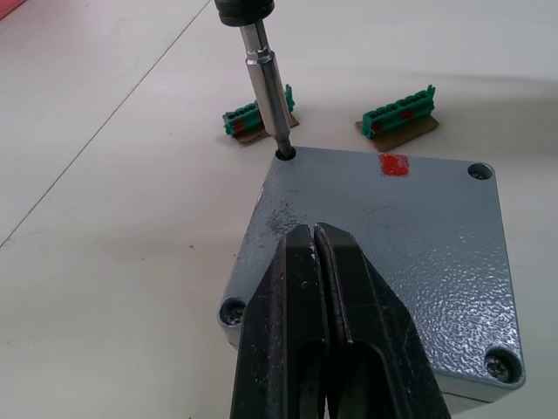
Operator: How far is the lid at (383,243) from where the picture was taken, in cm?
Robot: 10.3 centimetres
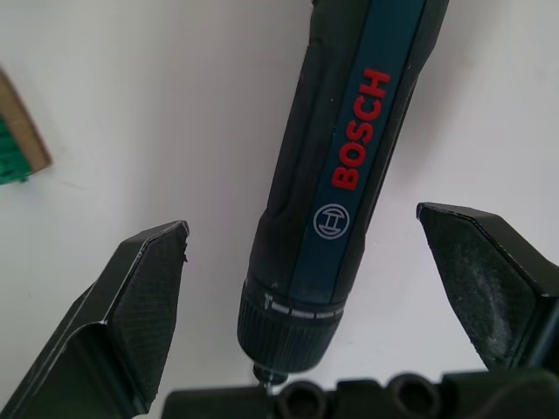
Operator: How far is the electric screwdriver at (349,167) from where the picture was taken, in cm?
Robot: 9.2 centimetres
